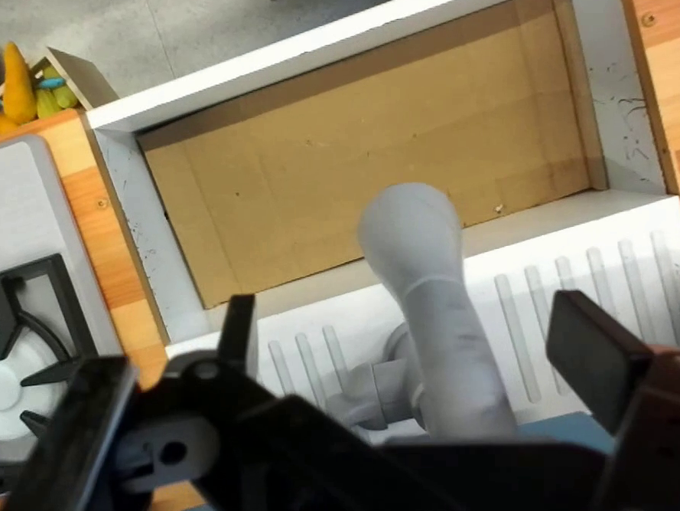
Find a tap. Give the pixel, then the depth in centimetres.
(457,358), 13 centimetres

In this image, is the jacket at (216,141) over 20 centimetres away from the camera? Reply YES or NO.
Not found.

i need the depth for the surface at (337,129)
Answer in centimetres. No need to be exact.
43 centimetres.

